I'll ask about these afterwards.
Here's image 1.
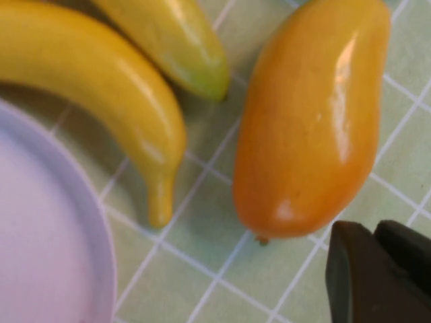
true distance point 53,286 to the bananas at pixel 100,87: 0.109 meters
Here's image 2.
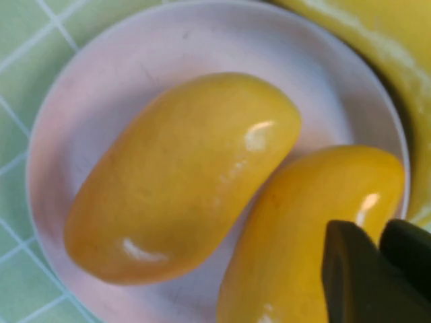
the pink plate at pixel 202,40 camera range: 0.183 meters
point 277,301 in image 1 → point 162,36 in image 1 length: 0.154 meters
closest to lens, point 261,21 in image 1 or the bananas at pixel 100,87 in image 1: the bananas at pixel 100,87 in image 1
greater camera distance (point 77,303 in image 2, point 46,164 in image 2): point 77,303 in image 2
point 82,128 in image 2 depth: 0.203 meters
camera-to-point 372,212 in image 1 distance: 0.227 meters
